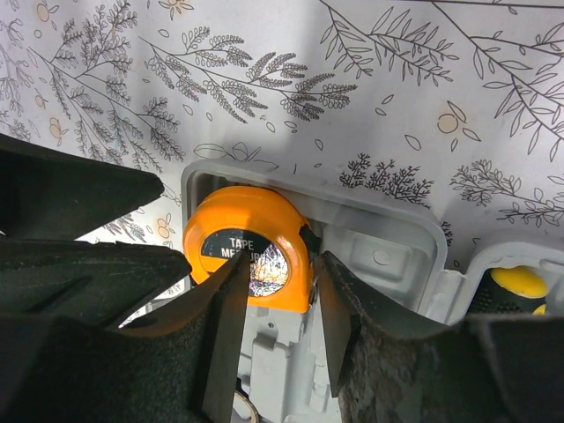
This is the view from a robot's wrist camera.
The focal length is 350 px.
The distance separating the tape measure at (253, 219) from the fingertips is 0.02 meters.
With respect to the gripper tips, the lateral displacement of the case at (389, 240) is 0.04 meters to the right.
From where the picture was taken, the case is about 0.14 meters away.
